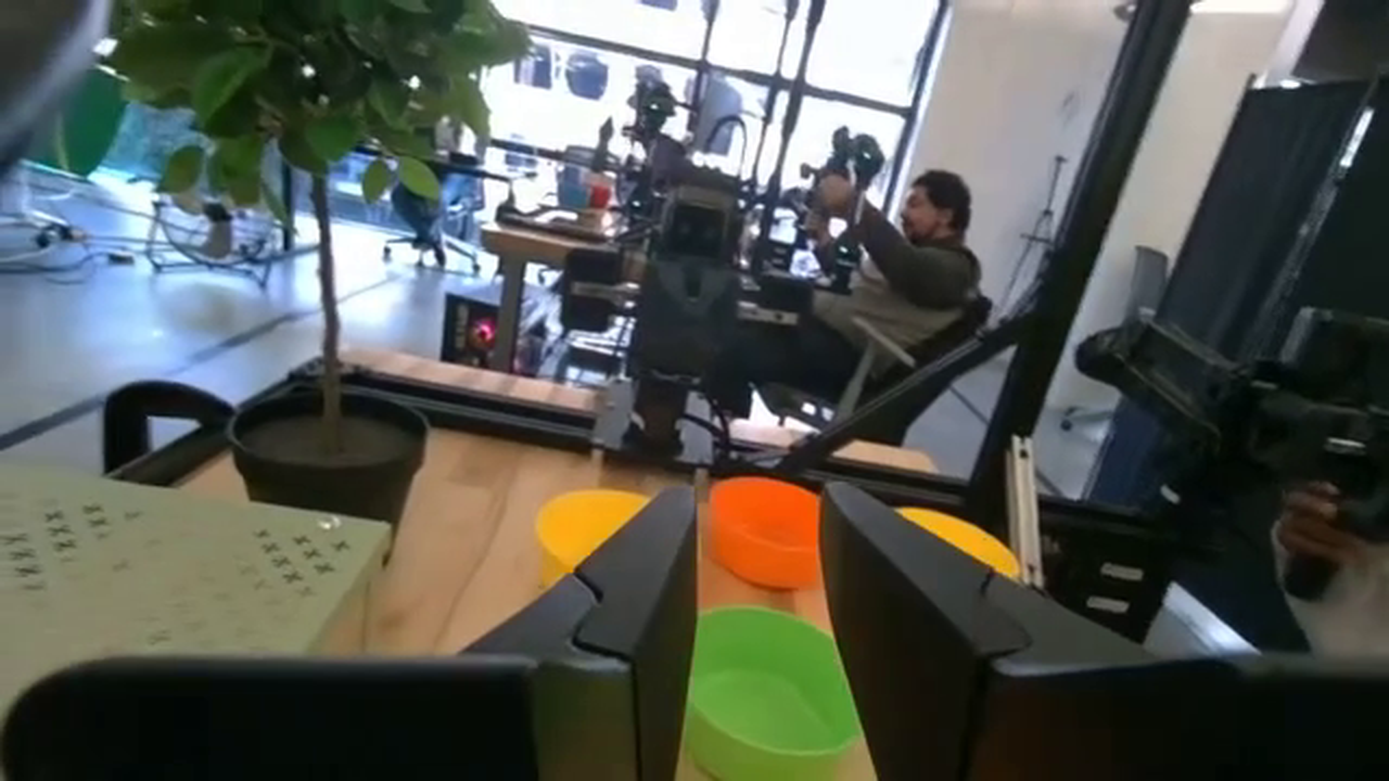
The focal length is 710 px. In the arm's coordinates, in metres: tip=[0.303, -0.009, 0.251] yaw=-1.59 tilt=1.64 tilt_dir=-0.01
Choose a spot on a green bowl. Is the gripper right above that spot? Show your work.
Green bowl: pixel (758, 684)
Spot straight below the gripper: below the picture
Error right in the picture ≈ 0.066 m
Error up in the picture ≈ 0.286 m
Picture right, in the arm's axes = (cos(yaw), sin(yaw)) = (cos(-1.59), sin(-1.59)) = (-0.019, -1.000)
Picture up, in the arm's axes = (-sin(yaw), cos(yaw)) = (1.000, -0.019)
Move = error right · picture right + error up · picture up = 0.066 · (-0.019, -1.000) + 0.286 · (1.000, -0.019) = (0.285, -0.071) m
Goal = tip + move = (0.303, -0.009) + (0.285, -0.071) = (0.588, -0.080) m
Distance to move = √(0.285² + (-0.071)²) = 0.294 m
Lined up (within 0.02 m)? 0.294 ≥ 0.02, so no
